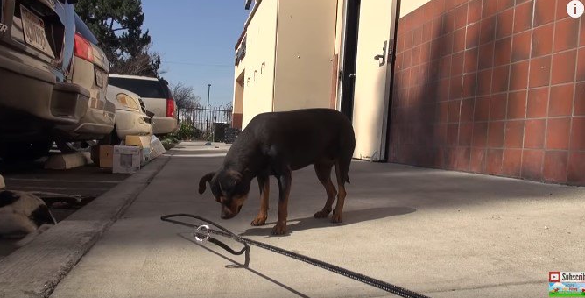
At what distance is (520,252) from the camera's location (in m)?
2.53

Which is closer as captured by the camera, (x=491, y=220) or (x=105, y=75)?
(x=491, y=220)

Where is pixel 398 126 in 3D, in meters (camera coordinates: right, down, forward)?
(1.59, -0.34, 7.26)

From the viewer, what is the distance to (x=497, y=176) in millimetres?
4943

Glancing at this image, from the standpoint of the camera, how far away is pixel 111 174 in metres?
6.41

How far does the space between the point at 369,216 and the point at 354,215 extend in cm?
11

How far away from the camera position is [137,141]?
24.0 ft

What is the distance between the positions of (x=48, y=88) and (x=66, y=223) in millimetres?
1161

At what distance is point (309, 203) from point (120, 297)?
2.19m

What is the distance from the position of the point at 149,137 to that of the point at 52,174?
9.82 ft

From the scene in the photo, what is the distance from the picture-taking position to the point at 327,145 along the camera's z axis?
331 centimetres

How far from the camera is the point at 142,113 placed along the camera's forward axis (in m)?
8.85

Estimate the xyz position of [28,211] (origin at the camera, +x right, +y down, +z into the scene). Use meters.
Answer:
(-1.74, 0.41, 3.16)

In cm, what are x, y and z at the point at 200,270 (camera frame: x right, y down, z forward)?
(-45, 59, 235)

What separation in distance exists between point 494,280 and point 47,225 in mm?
2726

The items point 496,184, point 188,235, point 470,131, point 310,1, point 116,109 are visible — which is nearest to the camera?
point 188,235

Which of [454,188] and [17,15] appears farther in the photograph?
[454,188]

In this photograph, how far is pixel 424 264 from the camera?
7.95 ft

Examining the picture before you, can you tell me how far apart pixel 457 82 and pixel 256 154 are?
3.59m

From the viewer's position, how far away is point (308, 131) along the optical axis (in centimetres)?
318

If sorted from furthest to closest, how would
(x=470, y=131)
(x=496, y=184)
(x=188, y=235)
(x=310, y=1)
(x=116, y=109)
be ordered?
1. (x=310, y=1)
2. (x=116, y=109)
3. (x=470, y=131)
4. (x=496, y=184)
5. (x=188, y=235)

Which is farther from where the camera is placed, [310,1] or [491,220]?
[310,1]

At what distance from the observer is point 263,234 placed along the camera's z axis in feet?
9.94
